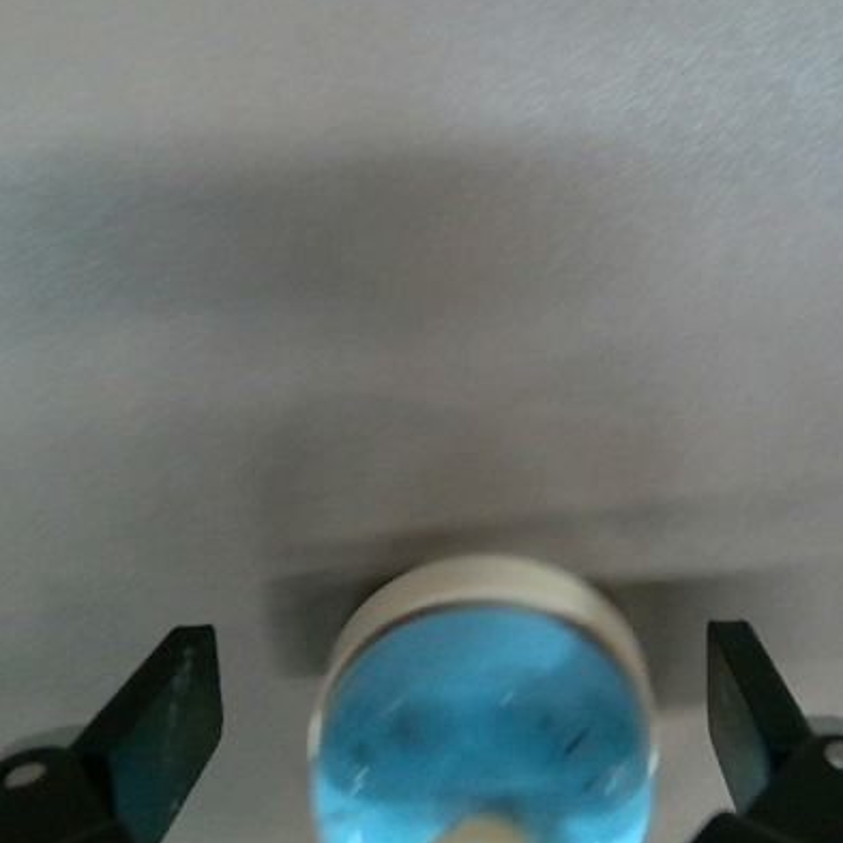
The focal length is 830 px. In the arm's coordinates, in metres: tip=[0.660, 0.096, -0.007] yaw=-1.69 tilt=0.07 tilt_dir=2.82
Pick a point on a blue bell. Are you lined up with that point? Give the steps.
Blue bell: at (481, 717)
Going straight down, the gripper lands at: (462, 638)
Error right in the picture: about 0.005 m
Error up in the picture: about 0.009 m, ignoring height (the point only appears below the landing spot because of the viewpoint)
Picture right, in the arm's axes = (cos(yaw), sin(yaw)) = (cos(-1.69), sin(-1.69)) = (-0.119, -0.993)
Picture up, in the arm's axes = (-sin(yaw), cos(yaw)) = (0.993, -0.119)
Move = error right * picture right + error up * picture up = 0.005 * (-0.119, -0.993) + 0.009 * (0.993, -0.119) = (0.008, -0.006) m
Goal = tip + move = (0.660, 0.096) + (0.008, -0.006) = (0.668, 0.090) m
Length of the move = sqrt(0.008^2 + (-0.006)^2) = 0.010 m
Lined up (within 0.02 m)? 0.010 < 0.02, so yes
